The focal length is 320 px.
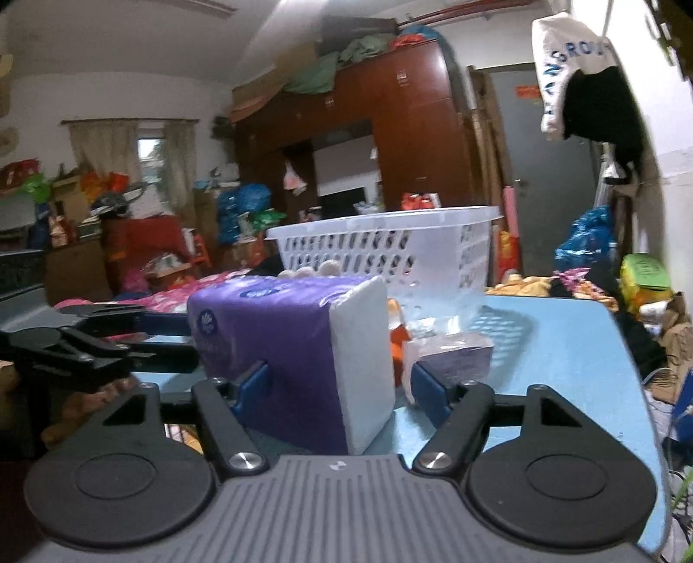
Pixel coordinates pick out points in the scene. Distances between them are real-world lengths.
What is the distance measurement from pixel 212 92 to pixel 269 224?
2251 mm

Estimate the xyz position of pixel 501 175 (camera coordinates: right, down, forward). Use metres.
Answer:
(1.332, -0.972, 2.377)

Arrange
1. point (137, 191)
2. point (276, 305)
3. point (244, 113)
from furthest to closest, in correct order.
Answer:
1. point (244, 113)
2. point (137, 191)
3. point (276, 305)

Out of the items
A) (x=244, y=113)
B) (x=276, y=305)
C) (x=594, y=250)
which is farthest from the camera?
(x=244, y=113)

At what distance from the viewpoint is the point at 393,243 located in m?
0.30

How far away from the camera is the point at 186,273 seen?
288.9 centimetres

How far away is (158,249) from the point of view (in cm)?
274.5

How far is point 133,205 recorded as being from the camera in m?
2.60

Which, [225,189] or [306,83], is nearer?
[306,83]

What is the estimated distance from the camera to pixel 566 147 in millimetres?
1923

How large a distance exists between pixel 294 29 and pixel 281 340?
12.860 feet

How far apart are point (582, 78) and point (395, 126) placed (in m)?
1.80

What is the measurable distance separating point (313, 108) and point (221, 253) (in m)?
1.86

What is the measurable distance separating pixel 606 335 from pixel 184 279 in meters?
3.11

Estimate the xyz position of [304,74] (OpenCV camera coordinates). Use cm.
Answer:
(-39.4, -216.8, 271.5)

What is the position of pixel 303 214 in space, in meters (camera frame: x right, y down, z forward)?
(-0.432, -0.822, 3.415)

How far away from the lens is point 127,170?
9.142 ft

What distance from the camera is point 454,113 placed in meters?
2.12

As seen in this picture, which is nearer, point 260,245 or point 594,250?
point 594,250

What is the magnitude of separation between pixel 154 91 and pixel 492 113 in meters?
3.75

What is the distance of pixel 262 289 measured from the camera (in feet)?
0.58

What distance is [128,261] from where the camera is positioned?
251.6cm

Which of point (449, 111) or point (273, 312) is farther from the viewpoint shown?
point (449, 111)
